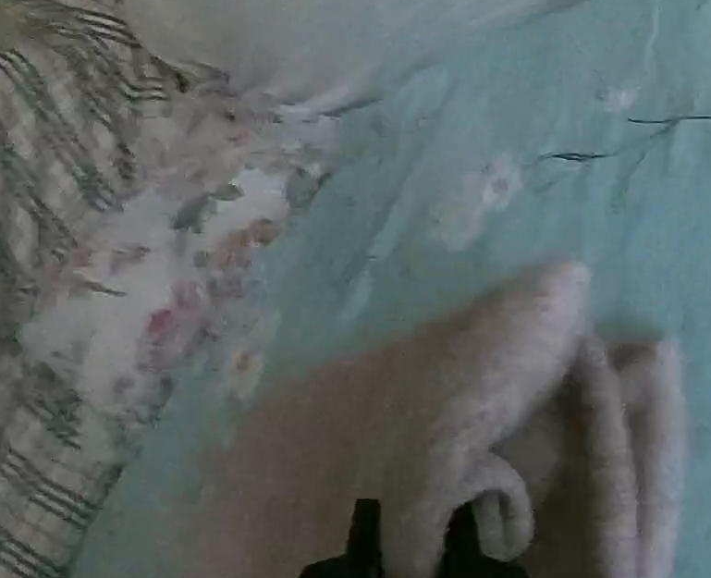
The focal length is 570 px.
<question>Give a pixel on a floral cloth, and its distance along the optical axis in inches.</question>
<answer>(192, 276), 22.4 in</answer>
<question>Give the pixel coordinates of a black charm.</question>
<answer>No black charm in view, so I can't say.</answer>
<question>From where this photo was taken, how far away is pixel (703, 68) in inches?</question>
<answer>The distance from the camera to pixel (703, 68) is 8.8 in.</answer>
